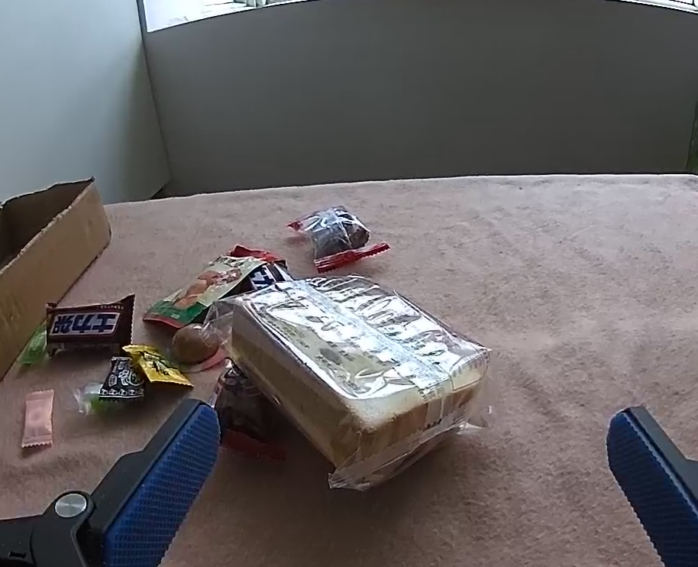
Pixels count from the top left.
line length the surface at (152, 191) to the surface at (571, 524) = 906 mm.
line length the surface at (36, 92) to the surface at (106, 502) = 685 mm.
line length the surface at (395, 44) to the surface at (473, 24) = 142 mm.
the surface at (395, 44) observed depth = 748 mm.
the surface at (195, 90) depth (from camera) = 830 mm.
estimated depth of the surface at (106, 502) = 71 mm.
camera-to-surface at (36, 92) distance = 525 mm.
